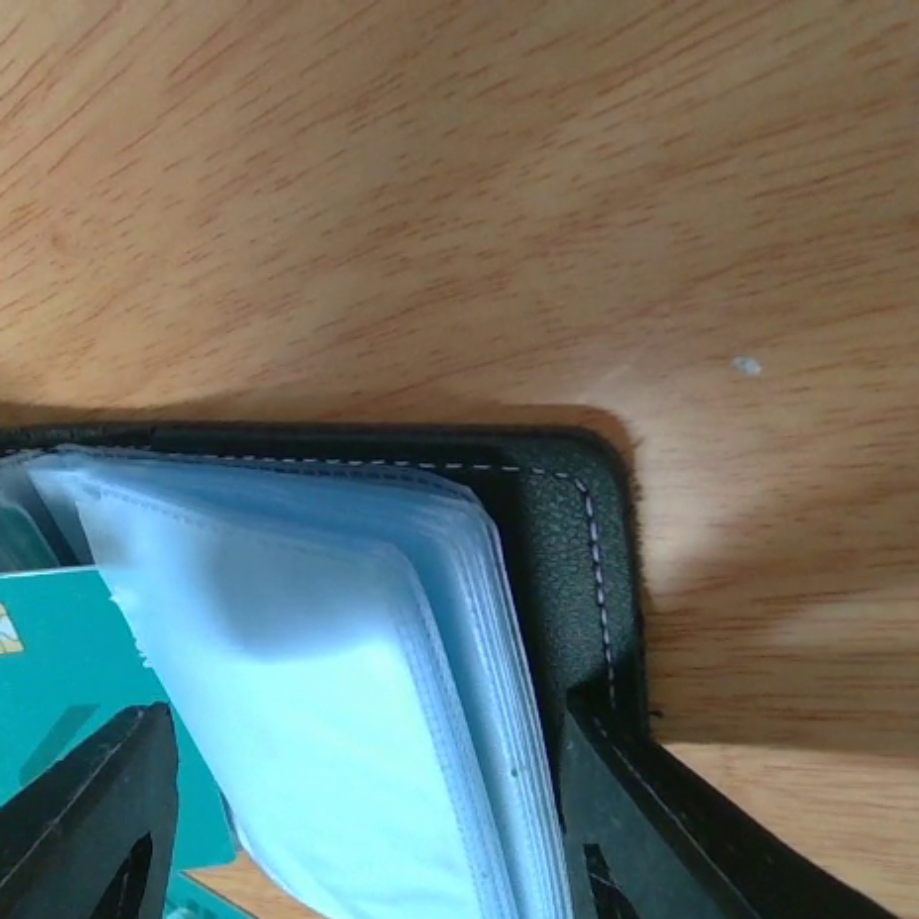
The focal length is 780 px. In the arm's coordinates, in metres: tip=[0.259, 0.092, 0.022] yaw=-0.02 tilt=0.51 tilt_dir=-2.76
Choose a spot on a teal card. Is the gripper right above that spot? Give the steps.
Teal card: at (4, 668)
Spot straight below the gripper: (372, 737)
Offset right in the image ≈ -0.060 m
Offset up in the image ≈ -0.012 m (measured parallel to the ground, though from here the point appears above the landing spot)
Image right, in the arm's axes = (cos(yaw), sin(yaw)) = (cos(-0.02), sin(-0.02)) = (1.000, -0.020)
Image up, in the arm's axes = (-sin(yaw), cos(yaw)) = (0.020, 1.000)
Move = offset right * image right + offset up * image up = -0.060 * (1.000, -0.020) + (-0.012) * (0.020, 1.000) = (-0.060, -0.011) m
Target = tip + move = (0.259, 0.092) + (-0.060, -0.011) = (0.199, 0.081) m
Length of the move = sqrt((-0.060)^2 + (-0.011)^2) = 0.061 m
Lined up (within 0.02 m)? 0.061 >= 0.02, so no
